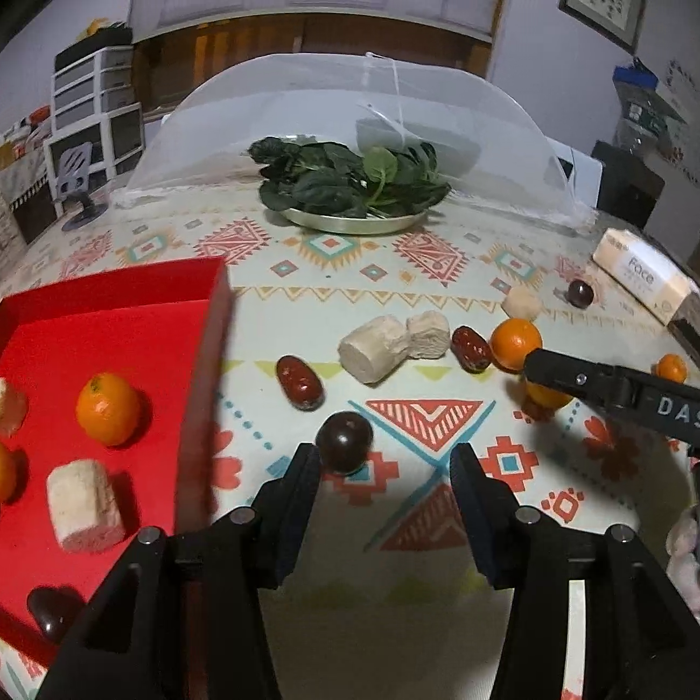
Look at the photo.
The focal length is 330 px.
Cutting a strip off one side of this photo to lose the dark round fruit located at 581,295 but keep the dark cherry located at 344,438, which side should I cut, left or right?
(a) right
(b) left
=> (a)
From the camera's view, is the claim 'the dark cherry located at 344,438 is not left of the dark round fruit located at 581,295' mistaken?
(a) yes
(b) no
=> (a)
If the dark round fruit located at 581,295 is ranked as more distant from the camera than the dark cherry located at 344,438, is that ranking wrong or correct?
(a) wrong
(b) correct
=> (b)
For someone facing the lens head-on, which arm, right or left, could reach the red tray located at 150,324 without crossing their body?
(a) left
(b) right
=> (b)
